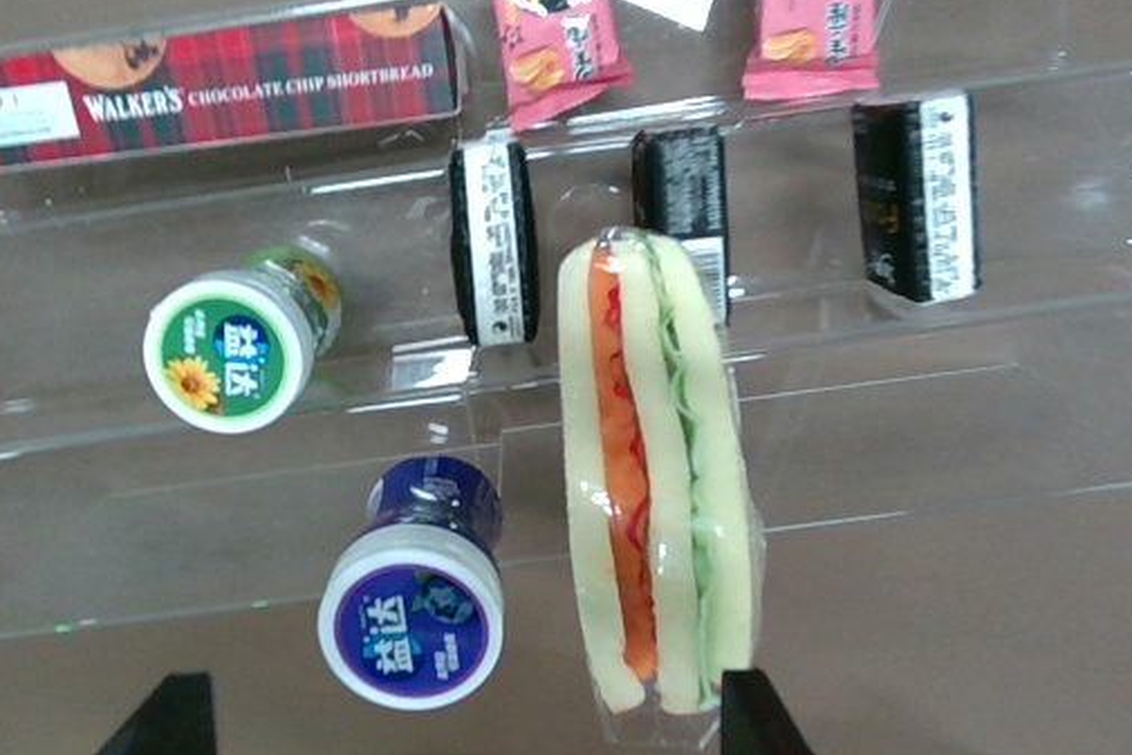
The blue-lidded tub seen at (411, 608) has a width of 50 millimetres.
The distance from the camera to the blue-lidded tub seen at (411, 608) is 250 millimetres.
